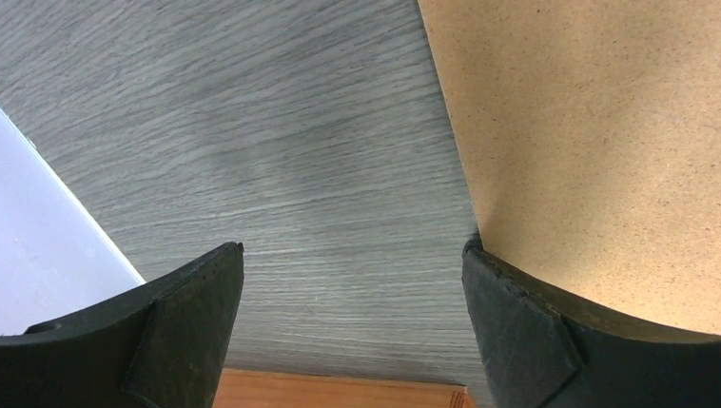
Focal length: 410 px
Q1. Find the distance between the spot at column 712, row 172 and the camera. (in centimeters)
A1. 10.5 centimetres

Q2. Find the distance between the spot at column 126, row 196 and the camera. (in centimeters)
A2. 20.7 centimetres

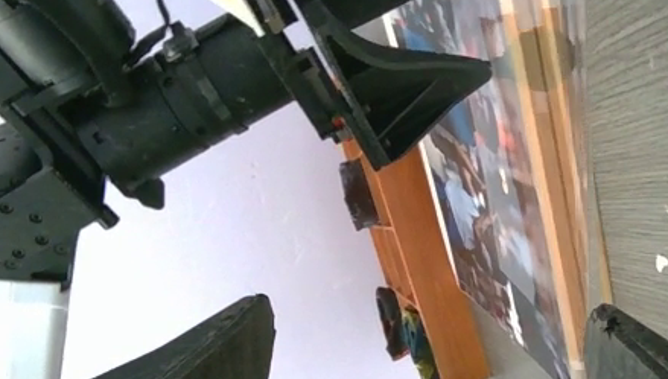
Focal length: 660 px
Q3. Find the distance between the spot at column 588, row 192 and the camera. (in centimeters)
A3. 28.7 centimetres

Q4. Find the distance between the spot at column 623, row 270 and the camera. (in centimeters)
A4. 27.9 centimetres

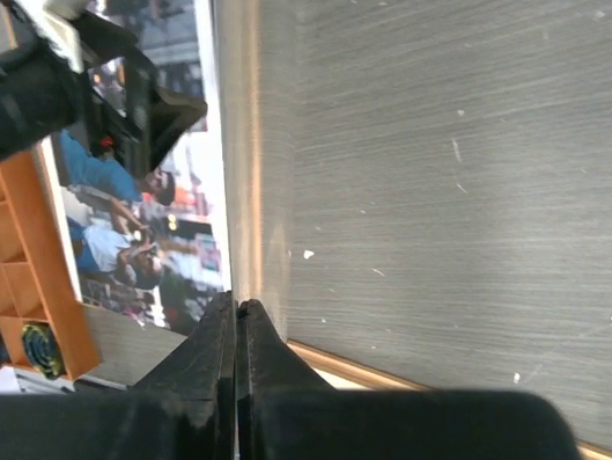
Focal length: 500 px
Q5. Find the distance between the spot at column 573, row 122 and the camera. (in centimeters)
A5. 31.5 centimetres

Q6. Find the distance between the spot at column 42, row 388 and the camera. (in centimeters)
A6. 77.8 centimetres

